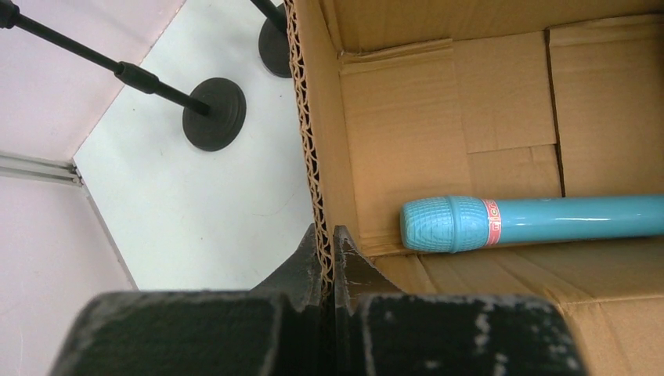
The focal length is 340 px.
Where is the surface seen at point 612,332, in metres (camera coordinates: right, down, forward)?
(0.135, 0.070, 0.162)

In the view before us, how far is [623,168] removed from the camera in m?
0.276

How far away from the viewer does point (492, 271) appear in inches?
9.05

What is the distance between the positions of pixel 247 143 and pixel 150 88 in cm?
13.5

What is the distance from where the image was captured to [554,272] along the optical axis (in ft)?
0.696

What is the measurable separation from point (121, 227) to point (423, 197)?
50.5 cm

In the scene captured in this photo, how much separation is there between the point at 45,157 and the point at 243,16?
1.515 ft

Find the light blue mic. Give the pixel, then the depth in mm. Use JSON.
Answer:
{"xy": [564, 220], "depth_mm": 253}

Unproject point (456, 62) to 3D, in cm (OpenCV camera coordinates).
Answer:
(10.8, -11.1, 29.5)

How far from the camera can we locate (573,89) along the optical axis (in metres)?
0.285

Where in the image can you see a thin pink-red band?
(492, 222)

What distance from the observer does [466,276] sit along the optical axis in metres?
0.231

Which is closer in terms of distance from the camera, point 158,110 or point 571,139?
point 571,139

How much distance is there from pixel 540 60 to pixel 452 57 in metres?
0.075

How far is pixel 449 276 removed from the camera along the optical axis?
0.236 metres

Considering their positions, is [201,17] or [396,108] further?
[201,17]

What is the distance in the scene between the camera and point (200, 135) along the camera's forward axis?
493 mm

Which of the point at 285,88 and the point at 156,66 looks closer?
the point at 285,88

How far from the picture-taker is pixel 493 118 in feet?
0.954
